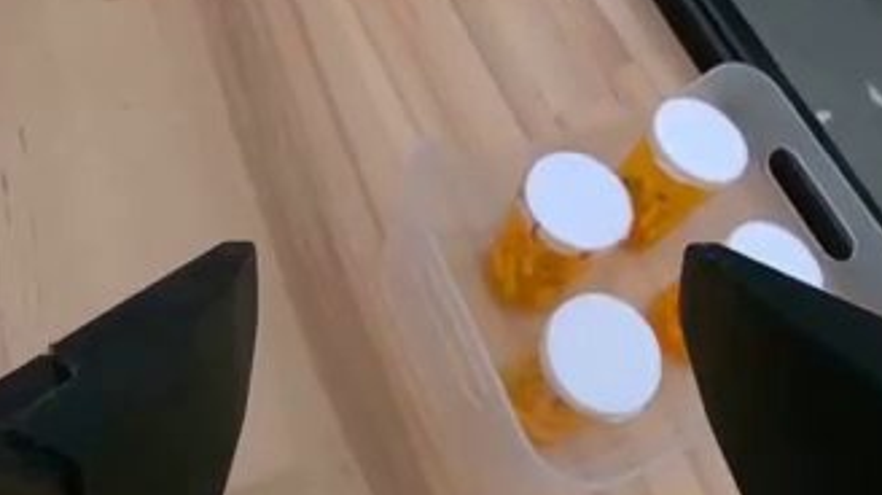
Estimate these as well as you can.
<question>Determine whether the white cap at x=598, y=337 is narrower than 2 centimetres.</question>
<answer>no</answer>
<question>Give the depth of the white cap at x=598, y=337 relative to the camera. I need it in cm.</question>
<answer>32.2 centimetres</answer>
